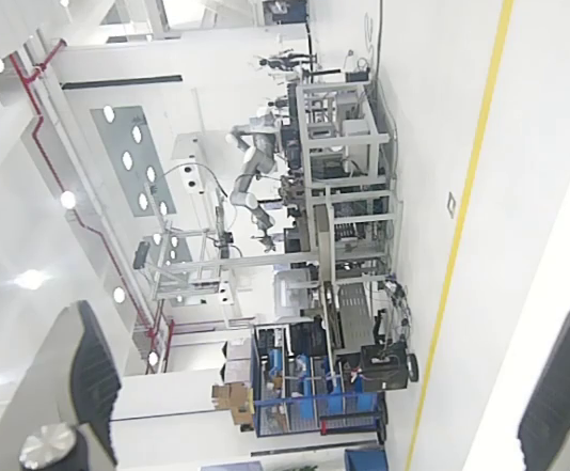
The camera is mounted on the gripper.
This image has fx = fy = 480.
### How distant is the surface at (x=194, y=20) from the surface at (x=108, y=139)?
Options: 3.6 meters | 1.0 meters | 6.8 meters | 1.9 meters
1.9 meters

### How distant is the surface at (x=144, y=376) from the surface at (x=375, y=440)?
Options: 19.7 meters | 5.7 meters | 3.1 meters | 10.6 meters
3.1 meters

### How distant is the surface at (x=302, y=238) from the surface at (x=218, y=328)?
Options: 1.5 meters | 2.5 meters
2.5 meters

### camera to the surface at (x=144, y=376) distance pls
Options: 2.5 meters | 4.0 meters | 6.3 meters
6.3 meters

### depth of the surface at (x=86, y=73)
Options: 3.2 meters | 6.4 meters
6.4 meters

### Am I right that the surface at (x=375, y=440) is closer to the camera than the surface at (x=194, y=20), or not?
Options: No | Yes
Yes

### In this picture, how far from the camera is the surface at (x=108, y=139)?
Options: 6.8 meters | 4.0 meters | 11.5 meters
6.8 meters

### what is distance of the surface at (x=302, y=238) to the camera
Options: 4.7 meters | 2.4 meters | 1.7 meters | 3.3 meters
4.7 meters

